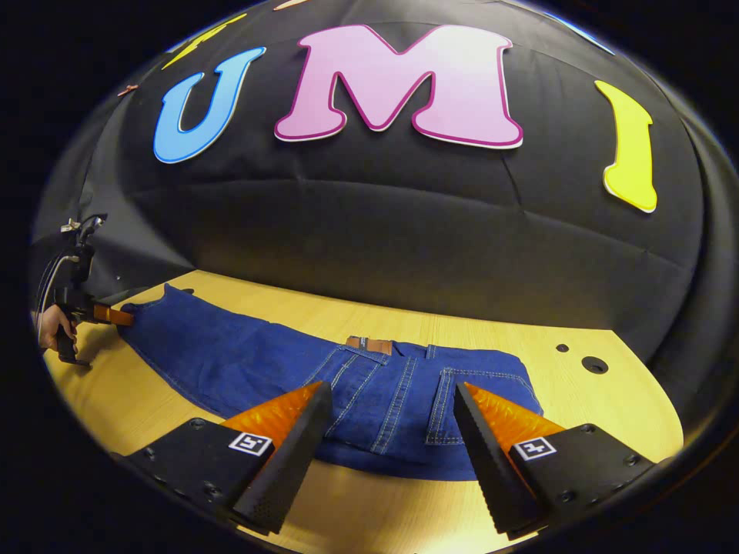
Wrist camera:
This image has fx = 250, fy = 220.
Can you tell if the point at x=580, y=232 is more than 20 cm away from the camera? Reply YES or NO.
YES
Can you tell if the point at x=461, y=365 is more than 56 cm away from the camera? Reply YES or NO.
NO
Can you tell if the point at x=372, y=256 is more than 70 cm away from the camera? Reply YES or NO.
NO
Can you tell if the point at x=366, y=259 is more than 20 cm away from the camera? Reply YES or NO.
YES
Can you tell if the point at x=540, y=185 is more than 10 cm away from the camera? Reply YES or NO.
YES
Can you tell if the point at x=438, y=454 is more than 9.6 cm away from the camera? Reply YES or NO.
YES
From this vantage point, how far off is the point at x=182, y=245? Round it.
56 cm
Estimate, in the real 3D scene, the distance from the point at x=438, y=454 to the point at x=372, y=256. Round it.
34 cm
